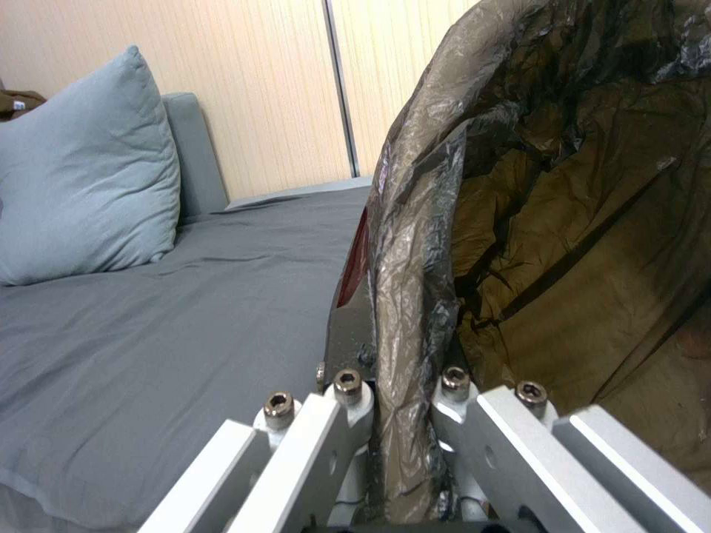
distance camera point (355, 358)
0.11 meters.

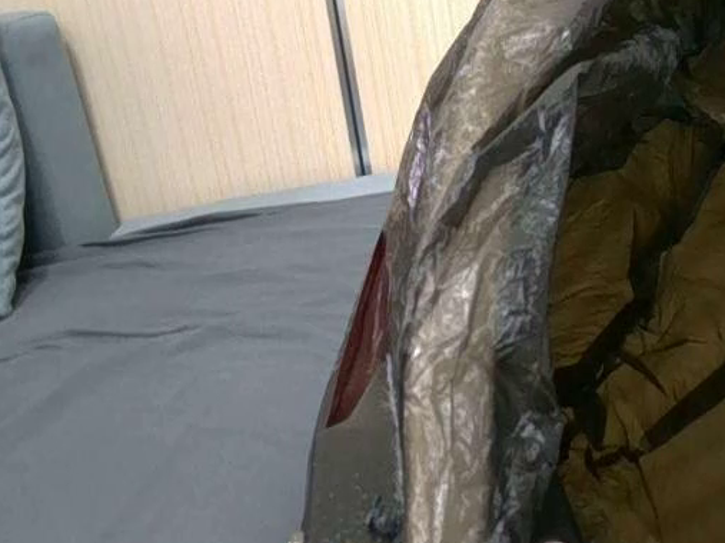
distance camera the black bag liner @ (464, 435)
0.10 meters.

